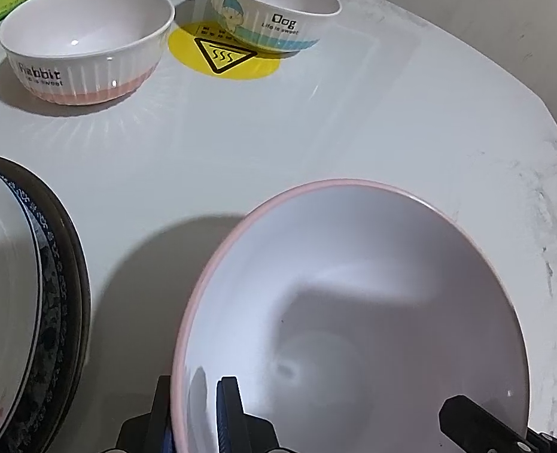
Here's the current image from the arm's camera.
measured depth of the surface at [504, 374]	13.7 centimetres.
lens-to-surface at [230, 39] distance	30.9 centimetres.
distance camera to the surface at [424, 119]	34.6 centimetres.
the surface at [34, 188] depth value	15.2 centimetres.
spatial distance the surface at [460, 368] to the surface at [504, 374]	2.5 centimetres.
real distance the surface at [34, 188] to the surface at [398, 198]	16.9 centimetres.
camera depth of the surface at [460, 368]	15.7 centimetres.
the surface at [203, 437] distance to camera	9.7 centimetres.
